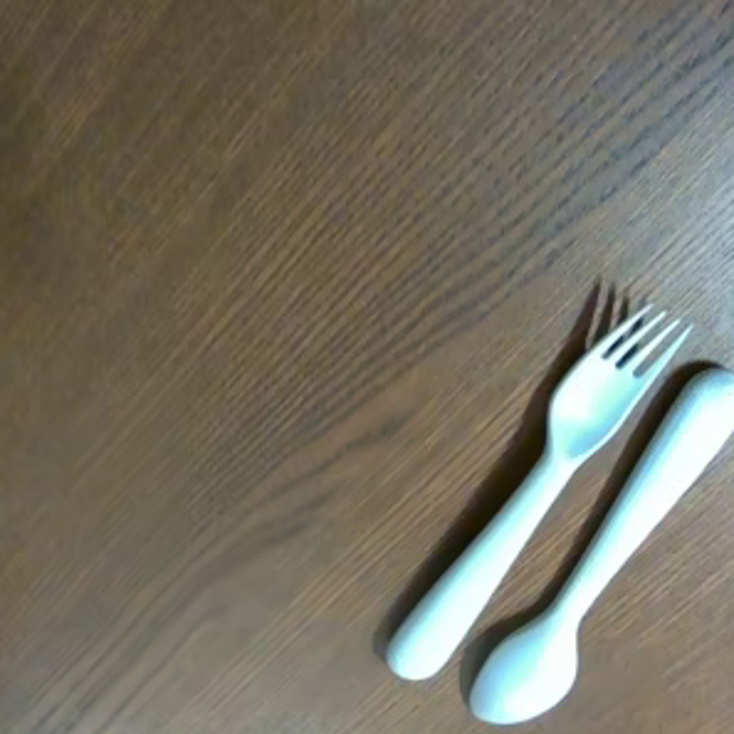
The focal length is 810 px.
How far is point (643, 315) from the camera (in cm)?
25.1
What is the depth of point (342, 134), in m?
0.232
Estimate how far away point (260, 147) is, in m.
0.233
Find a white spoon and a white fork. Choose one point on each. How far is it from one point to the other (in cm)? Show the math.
White spoon: at (530, 666), depth ≈ 29.1 cm
White fork: at (601, 389), depth ≈ 25.4 cm
Offset across the image ≈ 10.3 cm
Depth offset = 29.1 − 25.4 = 3.7 cm
Total distance = √(offset across the image² + depth offset²) = √(10.3² + 3.7²) = 10.9 cm
